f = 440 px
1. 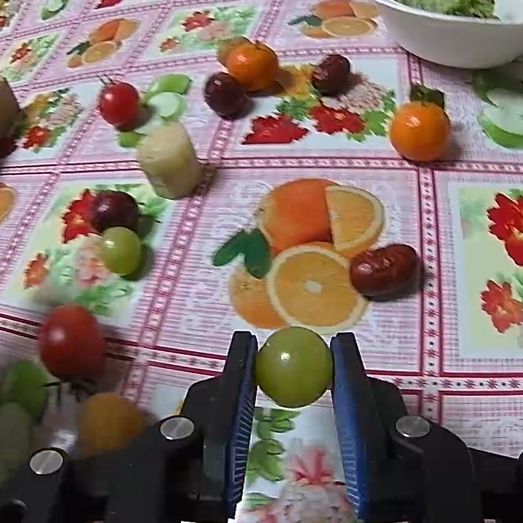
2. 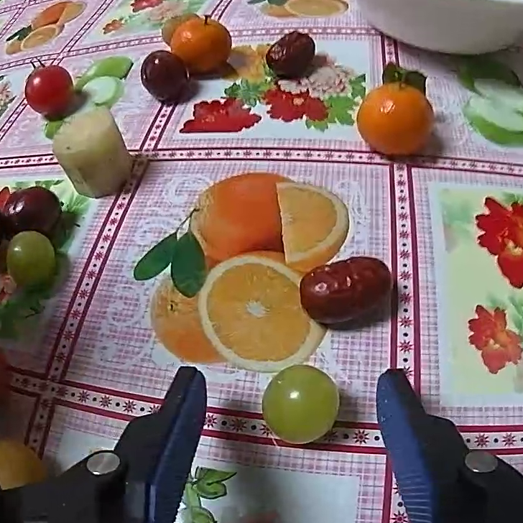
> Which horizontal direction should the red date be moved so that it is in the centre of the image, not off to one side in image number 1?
Left
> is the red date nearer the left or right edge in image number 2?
Right
